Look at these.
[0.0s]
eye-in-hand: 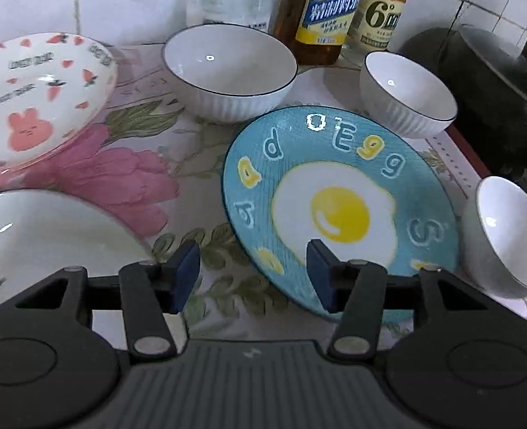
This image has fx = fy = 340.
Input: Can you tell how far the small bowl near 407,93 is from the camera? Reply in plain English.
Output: 36.5 cm.
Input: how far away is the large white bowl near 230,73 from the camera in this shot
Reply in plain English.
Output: The depth is 31.5 cm.
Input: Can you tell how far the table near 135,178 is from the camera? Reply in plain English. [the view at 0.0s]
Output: I'd estimate 25.1 cm.
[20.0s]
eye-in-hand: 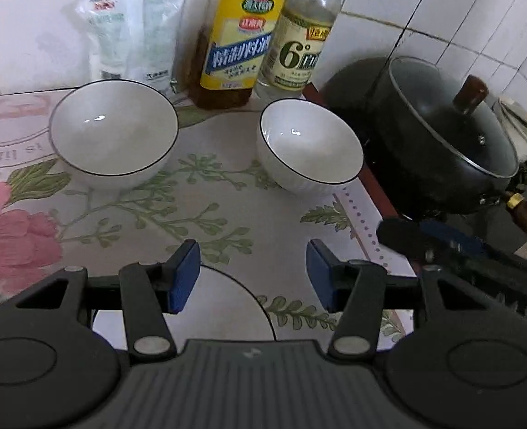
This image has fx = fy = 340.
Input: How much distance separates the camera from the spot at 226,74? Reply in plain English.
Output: Approximately 36.6 cm.
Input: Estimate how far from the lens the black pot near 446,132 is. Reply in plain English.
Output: Approximately 36.6 cm.
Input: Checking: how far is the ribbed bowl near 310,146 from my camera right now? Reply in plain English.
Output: Roughly 38.9 cm.
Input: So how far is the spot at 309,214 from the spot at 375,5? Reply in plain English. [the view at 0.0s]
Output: It's about 29.6 cm.
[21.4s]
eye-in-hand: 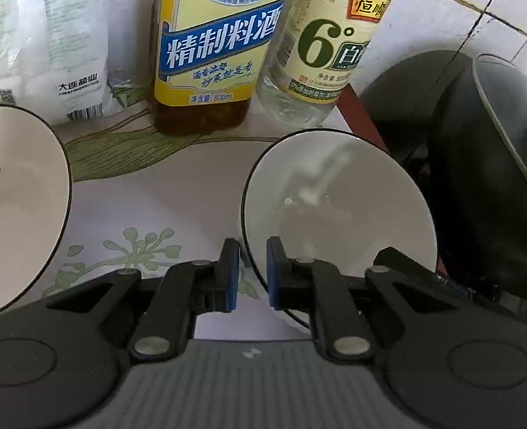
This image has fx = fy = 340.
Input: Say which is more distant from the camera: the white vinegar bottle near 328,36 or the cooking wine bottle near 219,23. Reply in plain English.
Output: I'd go with the white vinegar bottle.
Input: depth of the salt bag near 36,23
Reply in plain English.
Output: It's about 14.3 cm away.
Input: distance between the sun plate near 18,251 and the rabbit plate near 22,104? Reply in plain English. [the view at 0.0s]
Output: I get 17.1 cm.
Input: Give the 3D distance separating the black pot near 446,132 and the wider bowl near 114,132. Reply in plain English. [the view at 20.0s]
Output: Roughly 37.9 cm.
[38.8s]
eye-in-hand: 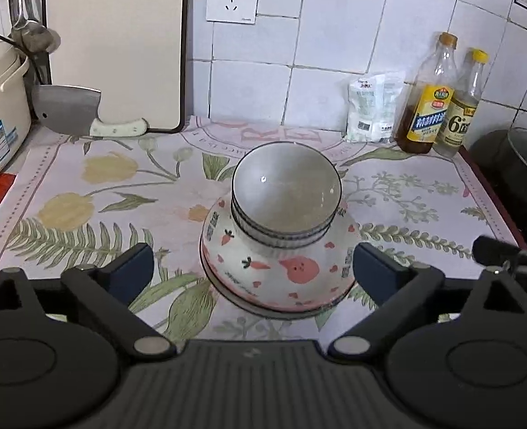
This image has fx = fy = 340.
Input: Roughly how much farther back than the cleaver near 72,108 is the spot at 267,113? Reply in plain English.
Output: The spot at 267,113 sits 11.3 cm further back.
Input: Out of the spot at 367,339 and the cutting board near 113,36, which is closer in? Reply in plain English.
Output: The spot at 367,339.
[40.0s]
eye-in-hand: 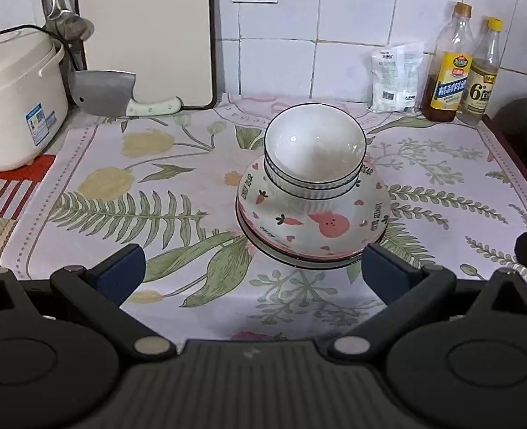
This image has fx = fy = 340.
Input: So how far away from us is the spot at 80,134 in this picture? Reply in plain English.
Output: Approximately 58.3 cm.
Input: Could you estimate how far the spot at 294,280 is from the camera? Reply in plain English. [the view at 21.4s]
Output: It's 10.6 cm away.
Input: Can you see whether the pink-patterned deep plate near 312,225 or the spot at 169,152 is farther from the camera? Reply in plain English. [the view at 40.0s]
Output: The more distant is the spot at 169,152.
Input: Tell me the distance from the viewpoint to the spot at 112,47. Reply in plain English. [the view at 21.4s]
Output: That's 20.1 cm.
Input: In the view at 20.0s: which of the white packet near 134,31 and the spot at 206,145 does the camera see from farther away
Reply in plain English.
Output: The spot at 206,145 sits farther back.
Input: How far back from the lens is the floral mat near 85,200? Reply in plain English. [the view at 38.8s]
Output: The floral mat near 85,200 sits about 48.1 cm away.
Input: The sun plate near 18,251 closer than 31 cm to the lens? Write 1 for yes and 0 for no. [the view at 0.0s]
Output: 1
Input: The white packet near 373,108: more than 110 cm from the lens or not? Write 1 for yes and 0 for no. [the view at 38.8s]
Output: 0
